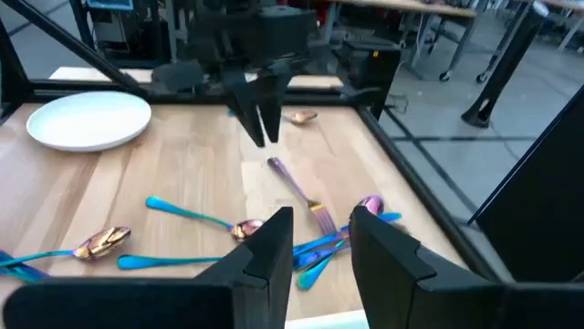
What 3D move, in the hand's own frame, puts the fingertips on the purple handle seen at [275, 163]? Move the gripper 0.046 m to the left, 0.130 m down and 0.412 m forward.
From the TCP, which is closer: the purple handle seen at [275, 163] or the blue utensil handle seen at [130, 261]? It's the blue utensil handle.
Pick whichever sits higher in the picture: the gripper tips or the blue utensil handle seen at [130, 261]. The gripper tips are higher in the picture.
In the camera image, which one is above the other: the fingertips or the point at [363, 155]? The point at [363, 155] appears above the fingertips in the camera image.
